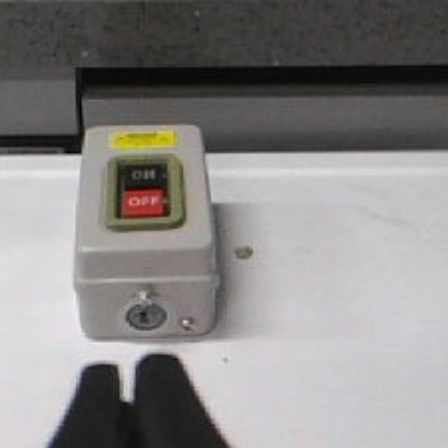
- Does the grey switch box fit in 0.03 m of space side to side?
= Nope
